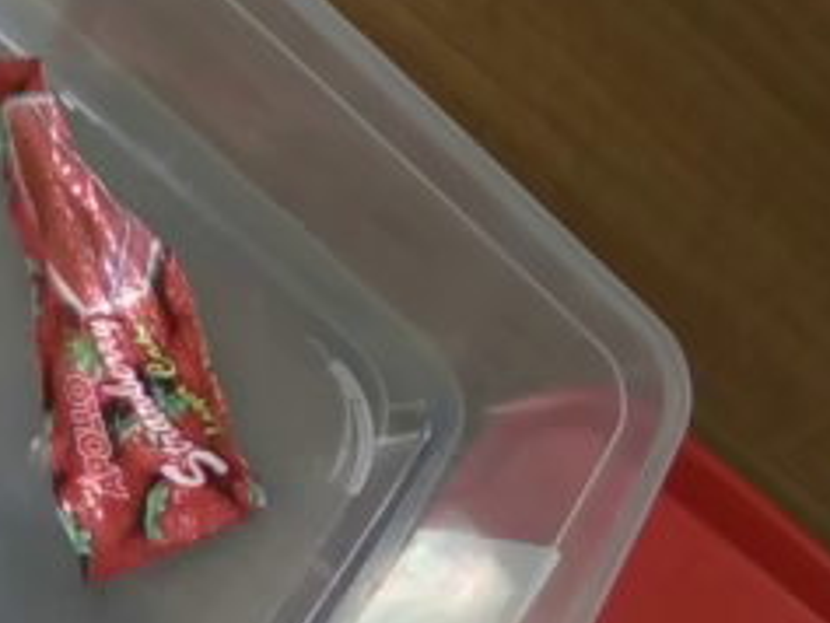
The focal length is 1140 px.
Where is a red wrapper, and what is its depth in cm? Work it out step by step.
Position in the image: (152, 470)
Endpoints: (5, 61), (177, 549)
Apparent size = sqrt((177 - 5)^2 + (549 - 61)^2) = 517 px
Actual size: about 13.5 cm
Depth = focal length * actual size / apparent size = 1140 * 13.5 / 517 = 29.8 cm
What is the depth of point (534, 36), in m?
0.38
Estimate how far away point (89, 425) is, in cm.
29.2
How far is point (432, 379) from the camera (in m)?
0.33
